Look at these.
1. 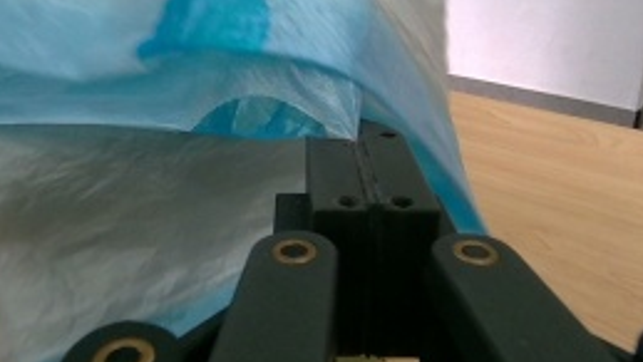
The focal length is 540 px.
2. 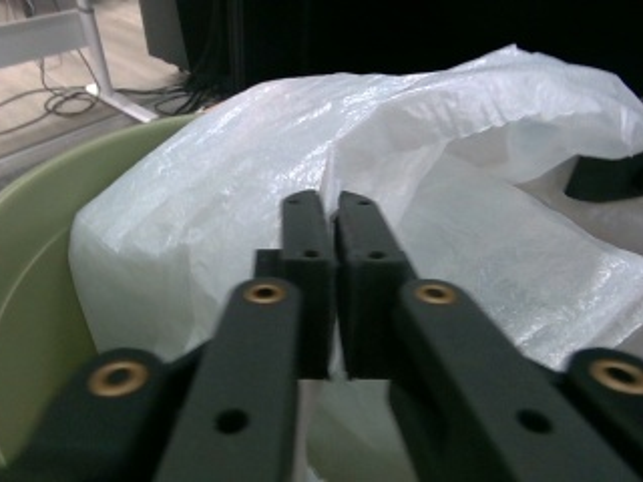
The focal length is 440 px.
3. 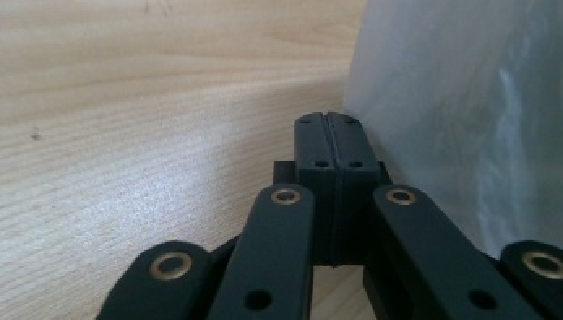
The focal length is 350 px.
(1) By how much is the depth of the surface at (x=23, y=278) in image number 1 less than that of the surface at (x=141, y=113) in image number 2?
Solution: 170 cm
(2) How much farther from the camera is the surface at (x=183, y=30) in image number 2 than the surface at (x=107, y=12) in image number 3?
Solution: 154 cm
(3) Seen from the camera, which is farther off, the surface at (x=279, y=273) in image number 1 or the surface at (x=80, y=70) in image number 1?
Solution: the surface at (x=80, y=70) in image number 1
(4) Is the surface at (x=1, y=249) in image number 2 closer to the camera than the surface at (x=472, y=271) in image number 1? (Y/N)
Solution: N
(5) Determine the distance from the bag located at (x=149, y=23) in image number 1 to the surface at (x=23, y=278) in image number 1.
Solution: 7 cm
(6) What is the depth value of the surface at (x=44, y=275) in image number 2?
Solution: 19 cm
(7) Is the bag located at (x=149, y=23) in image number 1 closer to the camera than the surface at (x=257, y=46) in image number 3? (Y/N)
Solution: Y
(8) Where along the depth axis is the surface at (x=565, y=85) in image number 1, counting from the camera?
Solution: 180 cm
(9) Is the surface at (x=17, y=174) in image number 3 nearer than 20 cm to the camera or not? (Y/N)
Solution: Y
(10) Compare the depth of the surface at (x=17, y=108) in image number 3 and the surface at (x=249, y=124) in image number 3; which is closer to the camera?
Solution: the surface at (x=17, y=108) in image number 3
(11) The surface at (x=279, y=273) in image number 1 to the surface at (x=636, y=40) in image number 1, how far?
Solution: 187 cm
